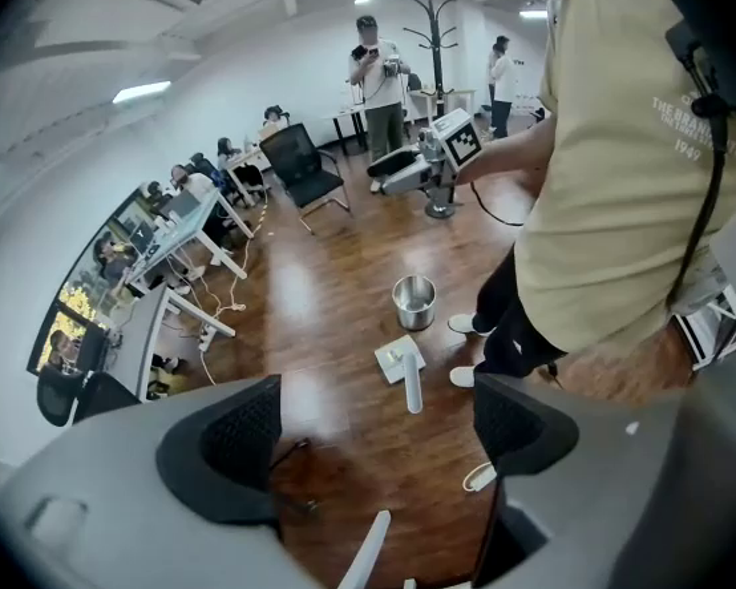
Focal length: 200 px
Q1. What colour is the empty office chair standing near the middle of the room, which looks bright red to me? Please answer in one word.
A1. Black

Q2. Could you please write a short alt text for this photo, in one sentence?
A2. A wide-angle view from a gripper shows a busy office with people, desks and a wooden floor.

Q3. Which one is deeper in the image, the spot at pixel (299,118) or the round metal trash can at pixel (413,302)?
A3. the spot at pixel (299,118)

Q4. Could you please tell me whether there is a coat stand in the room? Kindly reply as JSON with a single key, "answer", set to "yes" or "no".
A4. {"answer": "yes"}

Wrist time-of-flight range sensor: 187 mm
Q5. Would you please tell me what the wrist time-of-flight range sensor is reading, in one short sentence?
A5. The wrist time-of-flight range sensor is reading 187 mm.

